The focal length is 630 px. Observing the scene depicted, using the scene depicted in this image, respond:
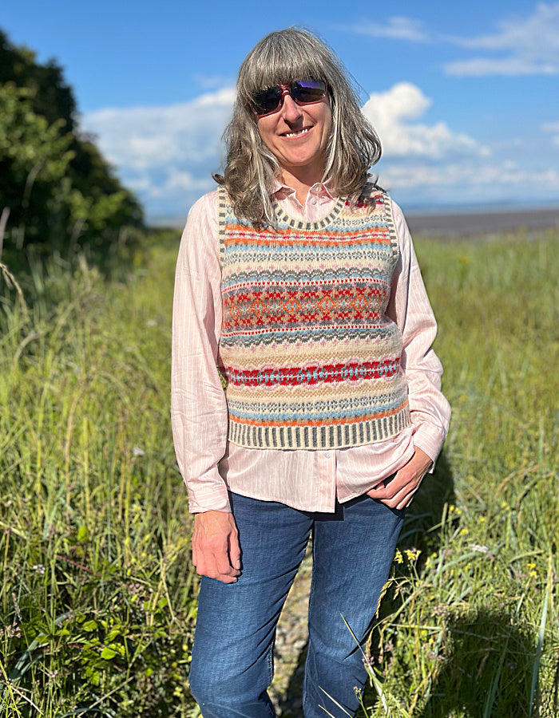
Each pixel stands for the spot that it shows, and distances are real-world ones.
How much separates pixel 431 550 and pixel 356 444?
1292mm

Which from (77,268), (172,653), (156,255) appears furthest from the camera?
(156,255)

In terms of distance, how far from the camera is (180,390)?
61.8 inches

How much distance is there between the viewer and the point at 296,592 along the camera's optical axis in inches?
111

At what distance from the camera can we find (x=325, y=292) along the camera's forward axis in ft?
5.05

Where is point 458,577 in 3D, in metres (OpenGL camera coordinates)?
(0.66, -0.81, -2.33)

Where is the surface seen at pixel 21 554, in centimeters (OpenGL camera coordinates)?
(-89, -67, -219)

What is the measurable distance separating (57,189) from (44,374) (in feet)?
17.4

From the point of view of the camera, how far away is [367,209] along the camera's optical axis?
169 cm

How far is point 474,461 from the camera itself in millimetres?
2988

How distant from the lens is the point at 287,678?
2.36 m

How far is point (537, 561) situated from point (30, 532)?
6.16 feet

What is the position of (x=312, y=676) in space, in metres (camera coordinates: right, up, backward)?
(0.09, -0.86, -1.71)

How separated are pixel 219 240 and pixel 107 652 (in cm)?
127

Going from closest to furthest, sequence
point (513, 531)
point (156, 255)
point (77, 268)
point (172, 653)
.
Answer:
point (172, 653), point (513, 531), point (77, 268), point (156, 255)

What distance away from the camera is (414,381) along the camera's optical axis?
176 cm

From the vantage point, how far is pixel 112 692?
6.17 ft

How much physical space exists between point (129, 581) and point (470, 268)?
7.17 m

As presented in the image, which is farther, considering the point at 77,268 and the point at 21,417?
the point at 77,268

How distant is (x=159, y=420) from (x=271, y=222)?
178 centimetres

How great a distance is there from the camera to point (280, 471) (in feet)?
5.13

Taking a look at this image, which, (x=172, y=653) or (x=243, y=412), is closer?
(x=243, y=412)
